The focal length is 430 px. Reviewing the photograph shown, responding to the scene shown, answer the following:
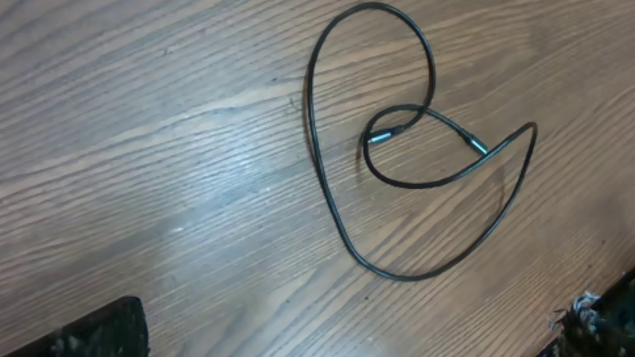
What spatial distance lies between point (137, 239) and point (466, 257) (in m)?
0.302

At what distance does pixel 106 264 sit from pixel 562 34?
0.546 m

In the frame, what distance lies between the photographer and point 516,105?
1.521 feet

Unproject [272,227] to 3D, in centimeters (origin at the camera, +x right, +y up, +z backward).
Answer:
(-3.7, -4.1, -36.6)

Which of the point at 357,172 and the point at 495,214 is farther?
the point at 495,214

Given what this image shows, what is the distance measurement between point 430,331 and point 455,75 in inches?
10.35

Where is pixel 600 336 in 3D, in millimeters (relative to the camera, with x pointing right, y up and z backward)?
(54, -30, -77)

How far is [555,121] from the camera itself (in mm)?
482

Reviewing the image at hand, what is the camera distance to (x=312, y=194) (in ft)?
1.246

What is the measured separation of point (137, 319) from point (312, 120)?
0.983 feet

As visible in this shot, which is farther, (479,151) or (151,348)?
(479,151)

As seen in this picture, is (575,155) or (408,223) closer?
(408,223)

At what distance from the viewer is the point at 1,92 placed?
31.8 cm

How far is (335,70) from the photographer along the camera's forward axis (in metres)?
0.398

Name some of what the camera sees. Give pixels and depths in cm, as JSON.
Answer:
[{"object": "coil", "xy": [310, 106], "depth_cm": 38.3}]

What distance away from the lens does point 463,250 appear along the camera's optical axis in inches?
16.65

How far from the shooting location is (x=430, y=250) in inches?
16.17

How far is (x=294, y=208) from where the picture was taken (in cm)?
37.3
